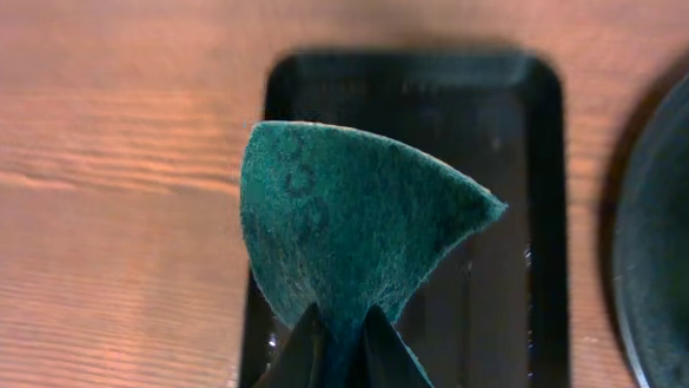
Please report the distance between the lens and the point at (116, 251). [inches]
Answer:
11.2 in
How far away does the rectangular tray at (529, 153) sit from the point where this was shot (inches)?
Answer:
10.2 in
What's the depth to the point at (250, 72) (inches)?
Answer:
11.6 in
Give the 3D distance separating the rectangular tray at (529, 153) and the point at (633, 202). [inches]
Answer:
2.8 in
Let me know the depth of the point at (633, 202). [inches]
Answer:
9.8 in
